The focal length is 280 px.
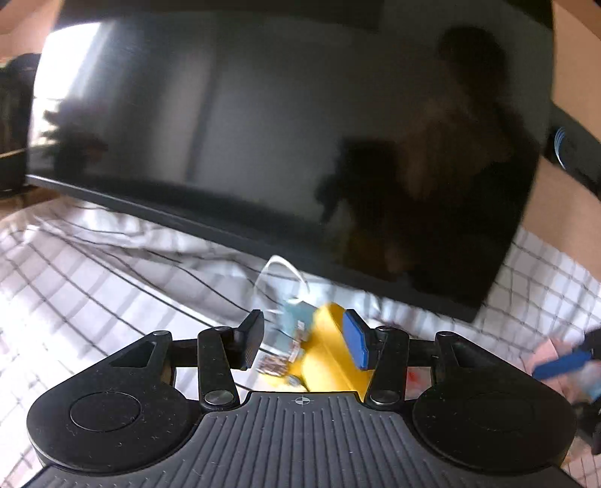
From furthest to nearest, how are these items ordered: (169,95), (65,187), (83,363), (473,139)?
(65,187), (169,95), (473,139), (83,363)

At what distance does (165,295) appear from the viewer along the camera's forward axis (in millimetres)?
241

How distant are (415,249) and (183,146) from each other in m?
0.249

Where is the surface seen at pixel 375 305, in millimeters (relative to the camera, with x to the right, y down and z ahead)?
(90, 66, 327)

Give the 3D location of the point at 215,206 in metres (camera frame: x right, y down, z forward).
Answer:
(-0.086, -0.045, 0.273)

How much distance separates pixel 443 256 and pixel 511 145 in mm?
132

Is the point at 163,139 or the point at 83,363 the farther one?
the point at 163,139

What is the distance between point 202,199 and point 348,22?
0.742 ft

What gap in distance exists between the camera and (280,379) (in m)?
0.185

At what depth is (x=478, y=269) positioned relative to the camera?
0.788 feet

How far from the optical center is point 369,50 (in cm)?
19.6

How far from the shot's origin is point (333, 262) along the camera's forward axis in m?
0.269

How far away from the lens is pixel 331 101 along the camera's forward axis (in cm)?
22.0

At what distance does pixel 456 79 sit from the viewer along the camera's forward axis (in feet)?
0.619

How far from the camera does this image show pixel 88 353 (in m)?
0.169

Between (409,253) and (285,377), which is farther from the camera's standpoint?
(409,253)

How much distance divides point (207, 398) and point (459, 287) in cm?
26.3

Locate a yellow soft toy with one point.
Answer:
(328, 360)
